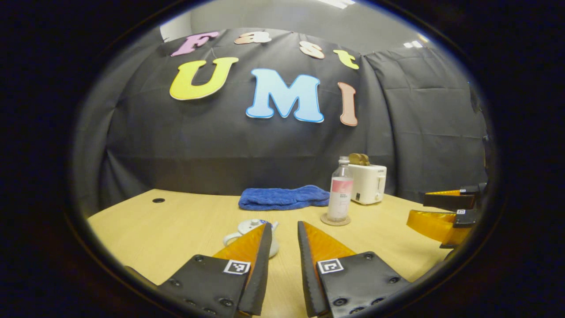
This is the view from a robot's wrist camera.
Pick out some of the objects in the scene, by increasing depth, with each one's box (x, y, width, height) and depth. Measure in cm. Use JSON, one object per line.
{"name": "white teapot", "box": [223, 219, 56, 39], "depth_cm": 22.0}
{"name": "clear plastic bottle", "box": [327, 156, 26, 66], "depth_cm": 35.1}
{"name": "white toaster", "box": [348, 164, 39, 40], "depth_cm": 46.2}
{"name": "yellow letter U", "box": [170, 57, 68, 43], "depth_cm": 47.4}
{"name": "blue towel", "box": [238, 185, 92, 26], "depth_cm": 47.8}
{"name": "blue letter M", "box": [246, 68, 78, 55], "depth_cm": 59.4}

